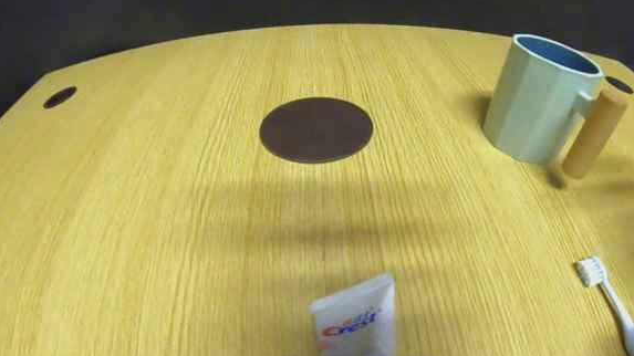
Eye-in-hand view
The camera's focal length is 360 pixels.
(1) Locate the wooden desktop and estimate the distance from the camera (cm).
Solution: (126, 239), 21.8 cm
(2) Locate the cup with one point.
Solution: (541, 97)
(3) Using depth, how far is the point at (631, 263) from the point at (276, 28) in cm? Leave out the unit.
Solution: 56.3
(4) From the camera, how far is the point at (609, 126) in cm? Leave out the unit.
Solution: 17.8
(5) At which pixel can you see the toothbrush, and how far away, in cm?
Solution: (626, 344), 13.4 cm
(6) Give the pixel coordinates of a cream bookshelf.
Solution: not in frame
